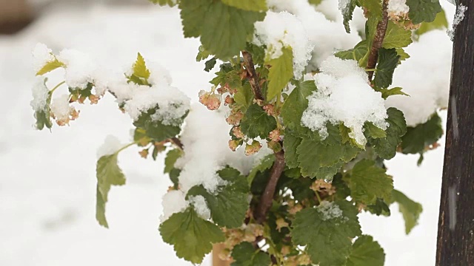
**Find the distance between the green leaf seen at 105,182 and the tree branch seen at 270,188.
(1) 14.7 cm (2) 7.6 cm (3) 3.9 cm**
1

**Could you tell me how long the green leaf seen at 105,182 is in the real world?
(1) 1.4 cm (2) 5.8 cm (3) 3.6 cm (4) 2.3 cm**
2

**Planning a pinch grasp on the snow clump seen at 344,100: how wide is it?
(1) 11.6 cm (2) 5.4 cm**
2

